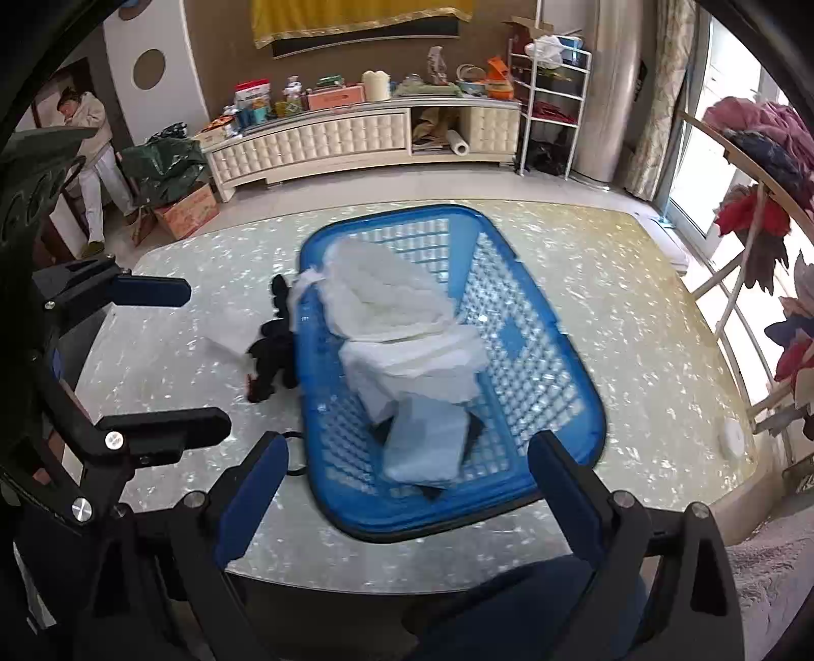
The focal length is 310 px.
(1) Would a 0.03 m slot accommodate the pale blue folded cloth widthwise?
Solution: No
